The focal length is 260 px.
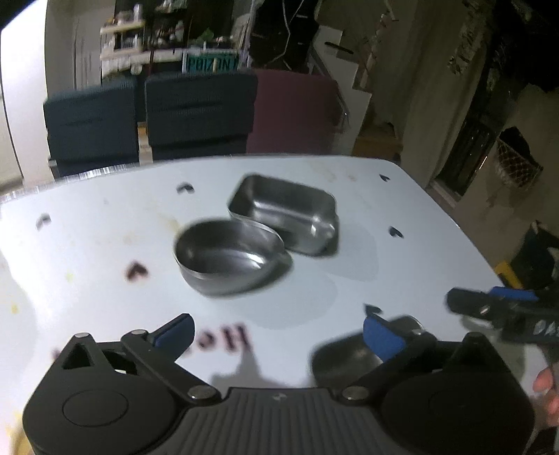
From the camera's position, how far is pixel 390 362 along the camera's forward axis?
74 mm

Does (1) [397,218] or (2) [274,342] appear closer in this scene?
(2) [274,342]

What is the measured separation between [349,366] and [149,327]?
0.21 meters

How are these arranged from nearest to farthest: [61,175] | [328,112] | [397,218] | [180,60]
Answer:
[397,218]
[61,175]
[180,60]
[328,112]

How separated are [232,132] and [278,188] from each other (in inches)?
24.84

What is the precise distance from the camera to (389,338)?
0.346ft

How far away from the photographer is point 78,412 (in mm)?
40

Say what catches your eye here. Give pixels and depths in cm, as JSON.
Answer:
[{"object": "rectangular steel tray", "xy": [285, 212], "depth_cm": 39.1}, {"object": "round steel bowl", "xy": [229, 257], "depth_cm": 31.1}]

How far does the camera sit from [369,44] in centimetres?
152.2

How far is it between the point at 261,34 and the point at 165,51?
65.4 centimetres

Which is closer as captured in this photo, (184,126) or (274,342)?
(274,342)

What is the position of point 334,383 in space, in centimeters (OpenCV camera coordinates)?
(5.5, 12.5, 23.4)

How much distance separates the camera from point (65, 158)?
0.65m

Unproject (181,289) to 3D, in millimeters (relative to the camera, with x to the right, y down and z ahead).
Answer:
(-107, 37, 276)

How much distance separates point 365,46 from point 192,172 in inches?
82.32

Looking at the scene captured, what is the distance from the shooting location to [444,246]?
1.379 feet

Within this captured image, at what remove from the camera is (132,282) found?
0.878 feet

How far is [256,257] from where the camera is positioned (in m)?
0.32
